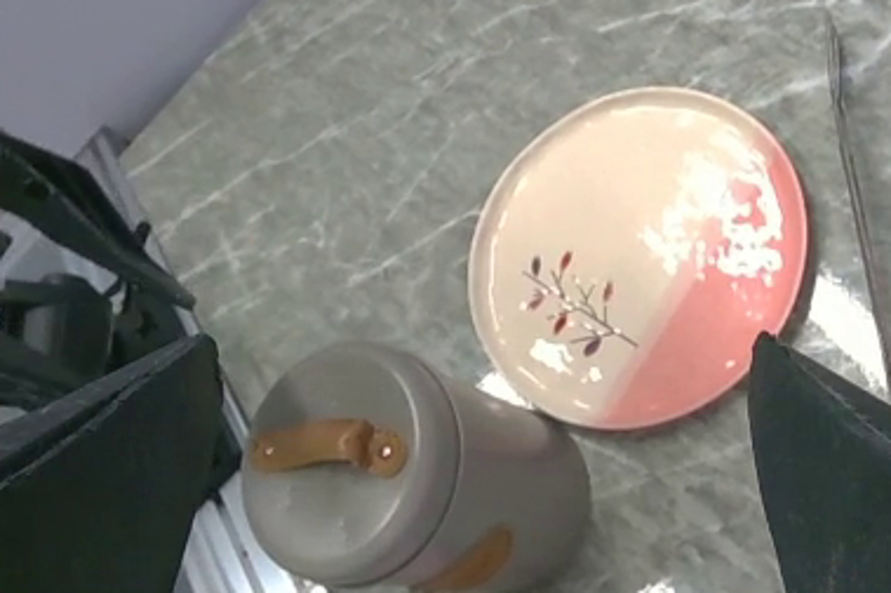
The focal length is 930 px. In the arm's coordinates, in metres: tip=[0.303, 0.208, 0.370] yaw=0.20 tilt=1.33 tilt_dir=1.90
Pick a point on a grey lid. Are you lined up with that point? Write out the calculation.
Grey lid: at (339, 525)
Spot straight below the gripper: (864, 562)
Error right in the image ≈ -0.183 m
Error up in the image ≈ 0.009 m
Image right, in the arm's axes = (cos(yaw), sin(yaw)) = (cos(0.20), sin(0.20)) = (0.980, 0.199)
Image up, in the arm's axes = (-sin(yaw), cos(yaw)) = (-0.199, 0.980)
Move = error right × image right + error up × image up = -0.183 × (0.980, 0.199) + 0.009 × (-0.199, 0.980) = (-0.181, -0.028) m
New position = tip + move = (0.303, 0.208) + (-0.181, -0.028) = (0.122, 0.180) m
Distance to move = √((-0.181)² + (-0.028)²) = 0.183 m
Lined up (within 0.02 m)? 0.183 ≥ 0.02, so no
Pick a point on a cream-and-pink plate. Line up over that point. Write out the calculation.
Cream-and-pink plate: at (642, 236)
Spot straight below the gripper: (864, 562)
Error right in the image ≈ -0.096 m
Error up in the image ≈ 0.186 m
Image right, in the arm's axes = (cos(yaw), sin(yaw)) = (cos(0.20), sin(0.20)) = (0.980, 0.199)
Image up, in the arm's axes = (-sin(yaw), cos(yaw)) = (-0.199, 0.980)
Move = error right × image right + error up × image up = -0.096 × (0.980, 0.199) + 0.186 × (-0.199, 0.980) = (-0.131, 0.163) m
New position = tip + move = (0.303, 0.208) + (-0.131, 0.163) = (0.172, 0.371) m
Distance to move = √((-0.131)² + 0.163²) = 0.209 m
Lined up to begin with (within 0.02 m)? 0.209 ≥ 0.02, so no
